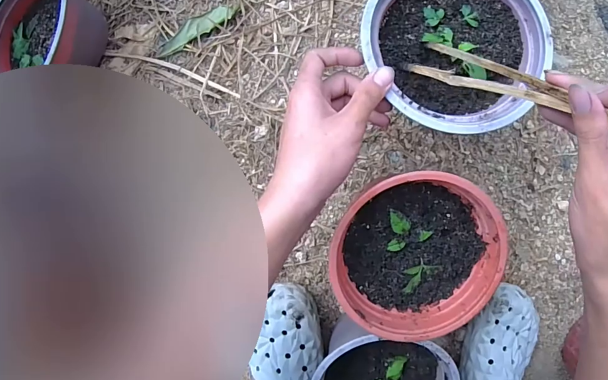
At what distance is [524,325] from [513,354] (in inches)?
1.79

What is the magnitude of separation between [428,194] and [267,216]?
0.560 feet

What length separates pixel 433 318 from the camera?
0.378 meters

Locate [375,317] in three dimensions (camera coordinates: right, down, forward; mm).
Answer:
(70, 129, 371)

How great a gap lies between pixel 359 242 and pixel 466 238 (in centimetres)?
11.5

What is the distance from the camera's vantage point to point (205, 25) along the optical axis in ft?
1.467

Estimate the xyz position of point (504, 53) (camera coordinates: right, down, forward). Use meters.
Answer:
(0.187, -0.143, 0.326)

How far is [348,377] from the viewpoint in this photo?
428 millimetres

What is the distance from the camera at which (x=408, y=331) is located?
14.42 inches

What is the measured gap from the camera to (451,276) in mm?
389

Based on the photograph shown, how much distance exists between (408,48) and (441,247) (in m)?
0.207

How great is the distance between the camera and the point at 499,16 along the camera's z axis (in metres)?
0.317

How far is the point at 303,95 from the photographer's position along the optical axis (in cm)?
30.3

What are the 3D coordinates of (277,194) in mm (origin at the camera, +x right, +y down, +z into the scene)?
(-20, 3, 291)

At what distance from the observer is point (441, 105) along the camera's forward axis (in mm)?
346

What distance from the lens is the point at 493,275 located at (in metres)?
0.351
